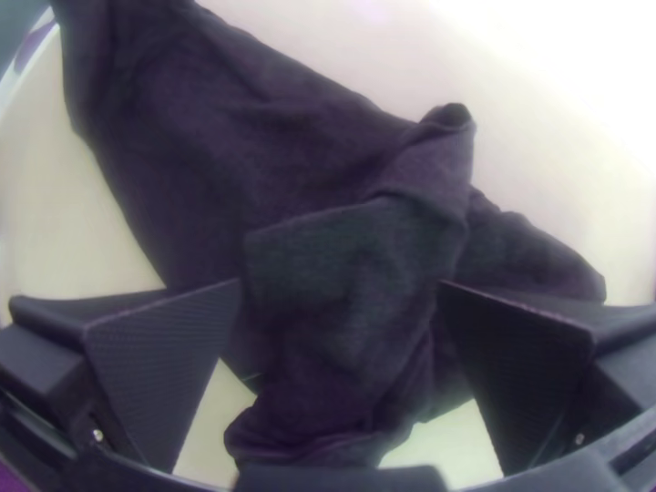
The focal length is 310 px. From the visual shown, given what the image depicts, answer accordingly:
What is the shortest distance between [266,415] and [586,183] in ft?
0.881

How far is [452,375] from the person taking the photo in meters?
0.137

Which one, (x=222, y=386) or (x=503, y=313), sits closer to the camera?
(x=503, y=313)

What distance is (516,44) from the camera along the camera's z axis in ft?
0.637

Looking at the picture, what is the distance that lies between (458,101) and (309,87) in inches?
4.45

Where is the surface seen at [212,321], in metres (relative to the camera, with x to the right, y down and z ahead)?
(-0.034, 0.023, 0.087)

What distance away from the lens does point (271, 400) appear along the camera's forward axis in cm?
14.7

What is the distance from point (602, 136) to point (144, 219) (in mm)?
397

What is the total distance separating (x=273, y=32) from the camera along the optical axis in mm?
234

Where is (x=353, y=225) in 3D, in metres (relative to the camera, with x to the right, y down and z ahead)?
(0.010, -0.008, 0.122)

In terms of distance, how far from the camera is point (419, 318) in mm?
131

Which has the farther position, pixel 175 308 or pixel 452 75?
pixel 452 75

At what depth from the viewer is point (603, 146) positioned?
175mm

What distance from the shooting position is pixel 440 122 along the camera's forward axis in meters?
0.136

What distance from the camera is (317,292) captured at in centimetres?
13.1

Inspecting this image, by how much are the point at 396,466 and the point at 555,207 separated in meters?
0.222

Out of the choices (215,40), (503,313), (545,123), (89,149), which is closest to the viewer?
(503,313)

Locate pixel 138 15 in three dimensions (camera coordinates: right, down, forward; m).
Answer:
(-0.233, -0.261, 0.243)

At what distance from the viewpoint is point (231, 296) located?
0.320ft

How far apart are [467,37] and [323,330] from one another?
0.828 ft

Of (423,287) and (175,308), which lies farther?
(423,287)

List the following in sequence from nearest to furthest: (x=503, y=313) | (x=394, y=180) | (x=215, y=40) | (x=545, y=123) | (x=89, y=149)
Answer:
1. (x=503, y=313)
2. (x=394, y=180)
3. (x=545, y=123)
4. (x=215, y=40)
5. (x=89, y=149)

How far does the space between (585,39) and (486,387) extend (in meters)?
0.341
